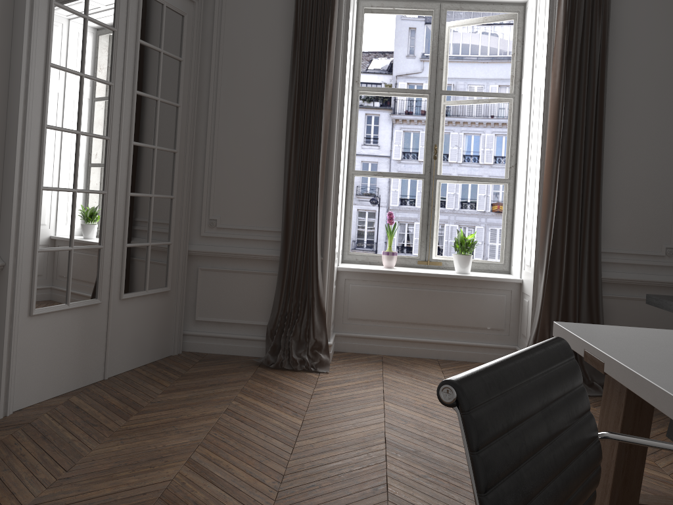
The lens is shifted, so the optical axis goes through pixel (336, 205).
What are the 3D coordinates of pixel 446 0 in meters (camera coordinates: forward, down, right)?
(5.04, -1.78, 0.96)

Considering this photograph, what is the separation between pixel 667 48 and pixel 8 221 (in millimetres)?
4462

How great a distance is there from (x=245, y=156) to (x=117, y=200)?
111cm

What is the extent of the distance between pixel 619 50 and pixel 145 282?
379 centimetres

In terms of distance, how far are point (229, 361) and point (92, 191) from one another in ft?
5.22

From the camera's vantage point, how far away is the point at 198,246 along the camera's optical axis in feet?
14.6

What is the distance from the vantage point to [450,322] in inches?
184

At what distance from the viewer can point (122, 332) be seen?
12.4 feet

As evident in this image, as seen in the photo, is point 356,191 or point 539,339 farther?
point 356,191

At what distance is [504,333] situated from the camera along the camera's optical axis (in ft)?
15.3

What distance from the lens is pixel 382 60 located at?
793 centimetres

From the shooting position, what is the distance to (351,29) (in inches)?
185

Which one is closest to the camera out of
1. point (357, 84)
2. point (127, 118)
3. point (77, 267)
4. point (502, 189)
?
point (77, 267)

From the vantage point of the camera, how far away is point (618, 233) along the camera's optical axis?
427 centimetres

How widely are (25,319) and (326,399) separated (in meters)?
1.74

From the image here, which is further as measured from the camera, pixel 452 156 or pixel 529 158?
pixel 452 156

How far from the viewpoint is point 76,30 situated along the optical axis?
129 inches

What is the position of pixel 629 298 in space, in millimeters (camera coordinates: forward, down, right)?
(4242, 678, 2143)

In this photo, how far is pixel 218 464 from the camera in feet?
8.40

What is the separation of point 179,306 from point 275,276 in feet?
2.45

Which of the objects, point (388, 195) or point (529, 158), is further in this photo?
point (388, 195)

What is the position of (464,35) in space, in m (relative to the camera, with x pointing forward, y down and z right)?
(7.86, -2.30, 1.74)

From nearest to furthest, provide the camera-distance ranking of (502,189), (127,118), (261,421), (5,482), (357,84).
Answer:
(5,482) → (261,421) → (127,118) → (357,84) → (502,189)
